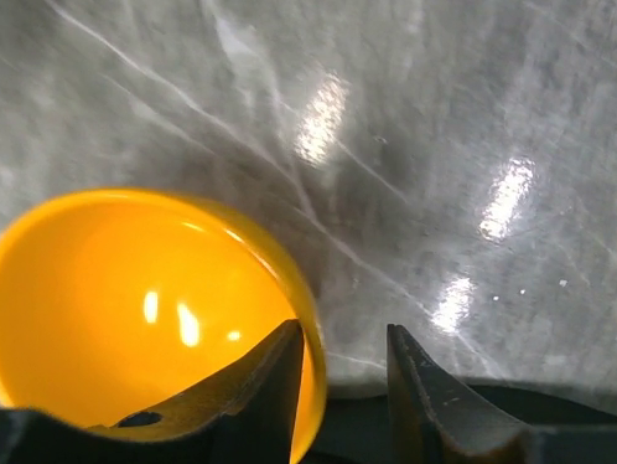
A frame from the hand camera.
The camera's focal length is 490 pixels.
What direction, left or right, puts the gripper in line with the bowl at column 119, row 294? Looks like left.
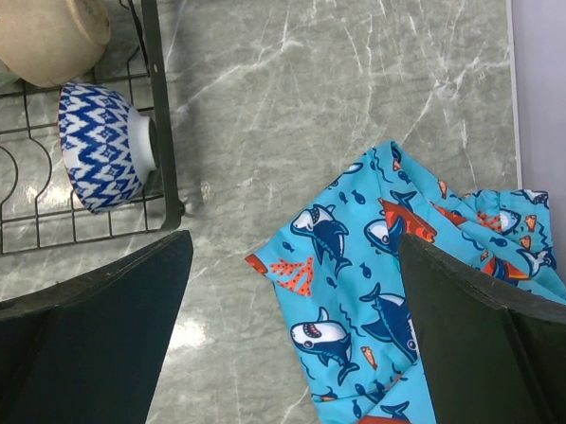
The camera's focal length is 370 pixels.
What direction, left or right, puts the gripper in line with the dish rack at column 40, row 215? Looks like left.
